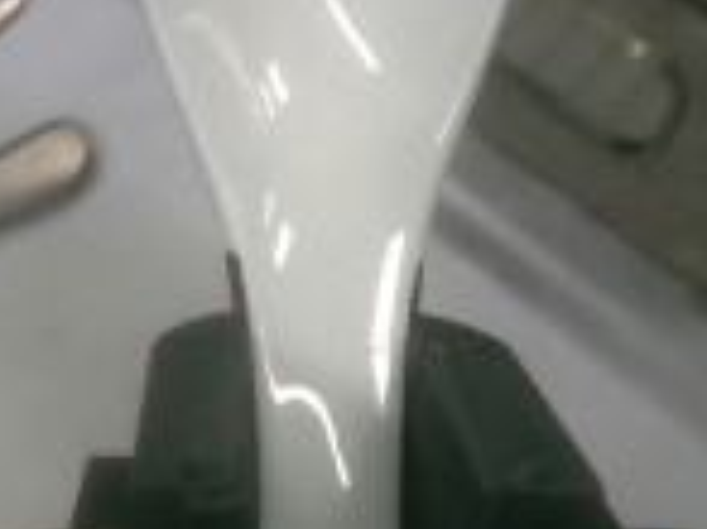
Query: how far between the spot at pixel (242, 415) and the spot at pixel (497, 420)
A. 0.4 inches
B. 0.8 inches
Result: B.
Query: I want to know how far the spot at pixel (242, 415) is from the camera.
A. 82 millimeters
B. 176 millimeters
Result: A.
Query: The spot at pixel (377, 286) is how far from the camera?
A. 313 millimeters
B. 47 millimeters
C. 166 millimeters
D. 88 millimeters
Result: D.
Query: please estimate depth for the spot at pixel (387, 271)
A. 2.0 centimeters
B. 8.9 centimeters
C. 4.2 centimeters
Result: B.
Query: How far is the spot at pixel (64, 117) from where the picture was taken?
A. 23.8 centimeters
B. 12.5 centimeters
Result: A.
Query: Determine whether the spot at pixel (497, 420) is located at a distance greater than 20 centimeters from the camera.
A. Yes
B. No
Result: B.
